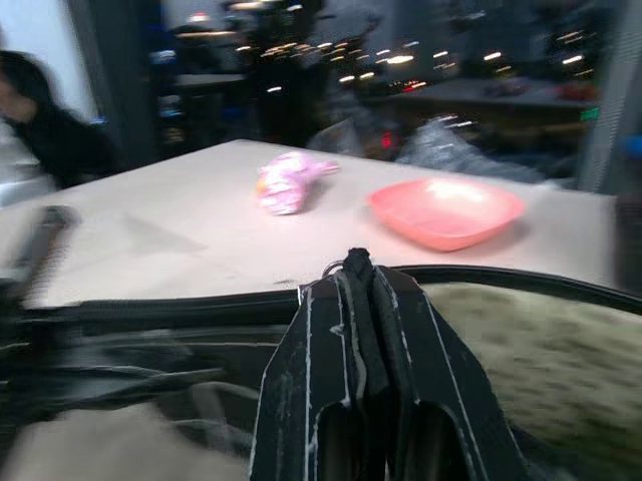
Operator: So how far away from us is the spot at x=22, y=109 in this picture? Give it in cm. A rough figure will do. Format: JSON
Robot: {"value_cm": 86}
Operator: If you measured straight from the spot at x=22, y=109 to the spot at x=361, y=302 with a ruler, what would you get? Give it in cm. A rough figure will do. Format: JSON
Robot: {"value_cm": 108}
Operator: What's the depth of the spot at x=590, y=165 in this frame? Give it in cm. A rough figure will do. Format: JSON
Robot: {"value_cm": 74}
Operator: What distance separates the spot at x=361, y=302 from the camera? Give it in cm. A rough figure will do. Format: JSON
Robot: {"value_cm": 8}
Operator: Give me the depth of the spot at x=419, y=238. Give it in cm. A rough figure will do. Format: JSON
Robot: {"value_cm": 39}
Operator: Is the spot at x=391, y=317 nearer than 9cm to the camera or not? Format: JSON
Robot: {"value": true}
